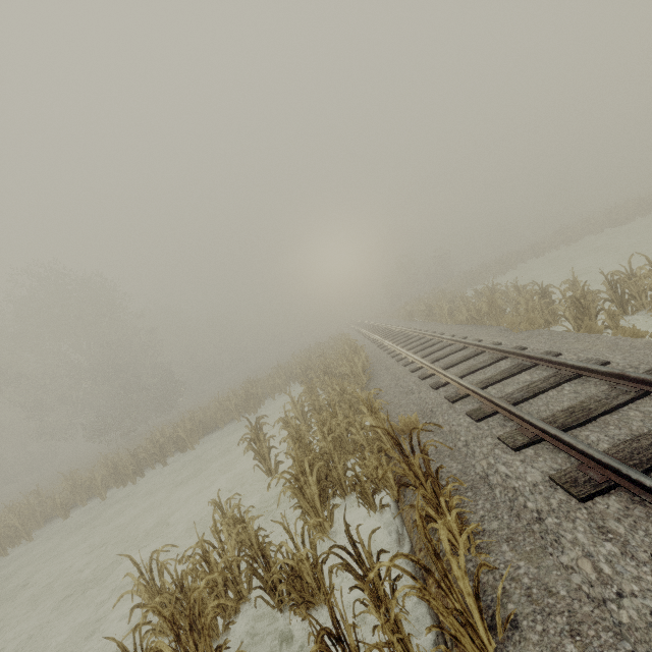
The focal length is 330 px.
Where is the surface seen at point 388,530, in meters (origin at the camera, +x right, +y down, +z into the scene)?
(1.08, 3.51, 5.61)

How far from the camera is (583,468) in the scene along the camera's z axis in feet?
11.9

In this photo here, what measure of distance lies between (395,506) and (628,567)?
3611 mm

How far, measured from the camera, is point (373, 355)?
1800 centimetres

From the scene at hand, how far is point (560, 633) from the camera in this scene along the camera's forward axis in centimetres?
249

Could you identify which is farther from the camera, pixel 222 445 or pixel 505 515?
pixel 222 445

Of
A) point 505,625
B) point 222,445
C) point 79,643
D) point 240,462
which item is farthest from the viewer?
point 222,445

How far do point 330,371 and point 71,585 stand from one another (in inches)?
431

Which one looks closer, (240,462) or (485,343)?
(485,343)

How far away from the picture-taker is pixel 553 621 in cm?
258

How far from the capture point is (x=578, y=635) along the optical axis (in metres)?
2.43

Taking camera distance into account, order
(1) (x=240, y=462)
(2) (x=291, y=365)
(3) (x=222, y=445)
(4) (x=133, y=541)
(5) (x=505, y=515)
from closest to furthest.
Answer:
(5) (x=505, y=515), (4) (x=133, y=541), (1) (x=240, y=462), (3) (x=222, y=445), (2) (x=291, y=365)

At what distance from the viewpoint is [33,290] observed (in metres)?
31.1

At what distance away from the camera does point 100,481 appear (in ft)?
53.6

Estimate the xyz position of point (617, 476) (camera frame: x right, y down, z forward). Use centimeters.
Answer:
(296, 152, 330)

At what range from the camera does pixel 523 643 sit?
8.39ft

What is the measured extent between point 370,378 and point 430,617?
9.86m

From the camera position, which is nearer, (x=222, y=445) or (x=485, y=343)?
(x=485, y=343)

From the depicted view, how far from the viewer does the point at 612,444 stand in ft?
12.7

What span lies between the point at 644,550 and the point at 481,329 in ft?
35.5
